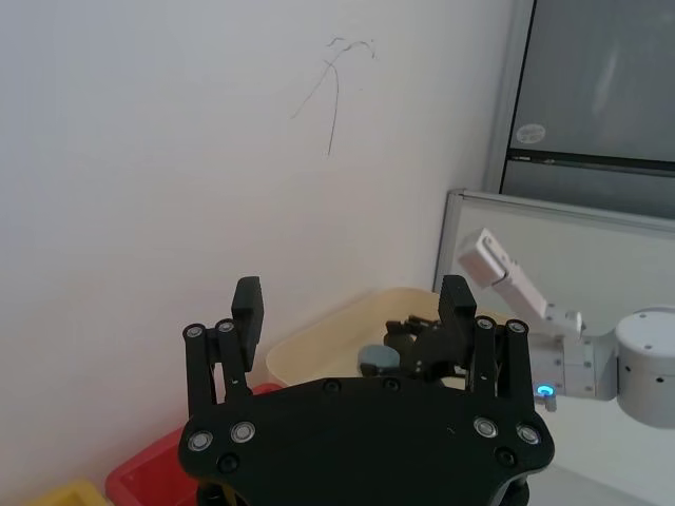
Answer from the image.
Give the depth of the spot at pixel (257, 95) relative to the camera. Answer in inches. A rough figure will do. 16
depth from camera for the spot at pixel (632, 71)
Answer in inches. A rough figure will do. 37
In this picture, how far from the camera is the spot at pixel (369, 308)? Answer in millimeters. 700
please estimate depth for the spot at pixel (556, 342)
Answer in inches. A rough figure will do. 14
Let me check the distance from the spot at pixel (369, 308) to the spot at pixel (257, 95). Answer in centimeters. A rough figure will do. 40
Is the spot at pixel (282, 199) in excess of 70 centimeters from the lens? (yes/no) No
